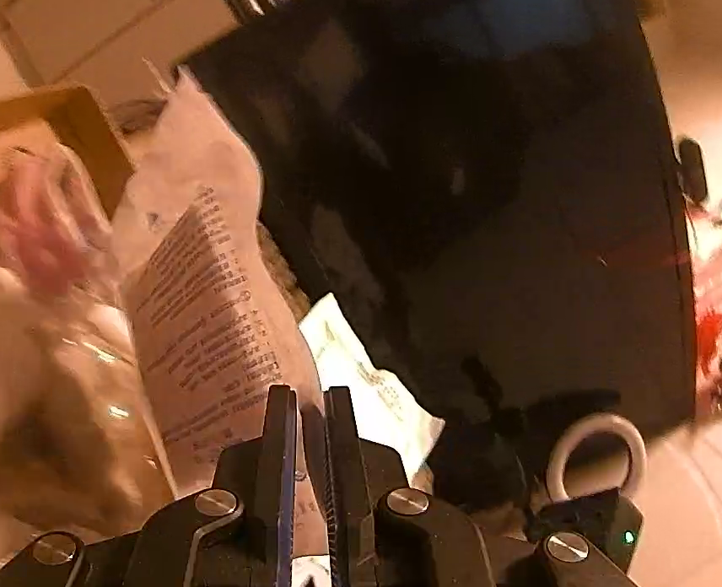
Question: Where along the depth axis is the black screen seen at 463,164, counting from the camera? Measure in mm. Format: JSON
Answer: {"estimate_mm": 492}

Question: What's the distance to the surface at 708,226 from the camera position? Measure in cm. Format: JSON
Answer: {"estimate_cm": 91.6}

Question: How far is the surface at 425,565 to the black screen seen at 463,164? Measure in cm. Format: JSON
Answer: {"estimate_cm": 46.6}

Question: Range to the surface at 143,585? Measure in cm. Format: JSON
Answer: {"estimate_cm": 5.7}

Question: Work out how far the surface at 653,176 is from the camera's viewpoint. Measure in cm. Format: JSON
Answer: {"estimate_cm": 49.6}

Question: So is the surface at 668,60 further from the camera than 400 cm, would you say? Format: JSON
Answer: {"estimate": false}

